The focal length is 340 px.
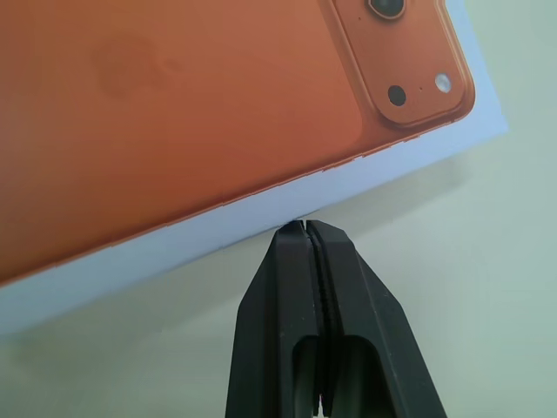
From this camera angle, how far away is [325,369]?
0.063 m

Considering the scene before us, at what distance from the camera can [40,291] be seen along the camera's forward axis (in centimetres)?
7.8

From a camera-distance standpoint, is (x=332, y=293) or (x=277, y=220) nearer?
(x=332, y=293)

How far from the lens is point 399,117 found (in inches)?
4.36

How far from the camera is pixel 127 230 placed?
3.45 inches

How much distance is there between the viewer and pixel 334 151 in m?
0.103

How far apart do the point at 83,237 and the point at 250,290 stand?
0.047 meters

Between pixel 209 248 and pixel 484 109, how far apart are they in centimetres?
10.7

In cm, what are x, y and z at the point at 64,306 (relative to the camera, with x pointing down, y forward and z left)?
(2.3, 8.0, 4.9)

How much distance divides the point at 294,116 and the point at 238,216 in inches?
1.40

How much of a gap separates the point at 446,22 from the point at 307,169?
0.074 meters

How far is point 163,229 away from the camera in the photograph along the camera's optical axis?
83 millimetres

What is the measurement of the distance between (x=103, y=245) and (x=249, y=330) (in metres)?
0.047

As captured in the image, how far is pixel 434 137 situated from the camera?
0.111 meters

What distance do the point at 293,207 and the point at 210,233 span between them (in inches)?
0.90

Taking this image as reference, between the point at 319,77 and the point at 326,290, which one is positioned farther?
the point at 319,77

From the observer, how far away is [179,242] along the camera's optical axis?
0.084 meters

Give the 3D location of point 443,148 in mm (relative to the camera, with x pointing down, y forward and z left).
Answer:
(-20, 113, -56)

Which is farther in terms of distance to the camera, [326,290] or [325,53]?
[325,53]

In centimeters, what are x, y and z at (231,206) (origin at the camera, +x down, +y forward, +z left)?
(0.0, 8.7, 1.1)

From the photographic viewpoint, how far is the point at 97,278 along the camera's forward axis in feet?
0.262
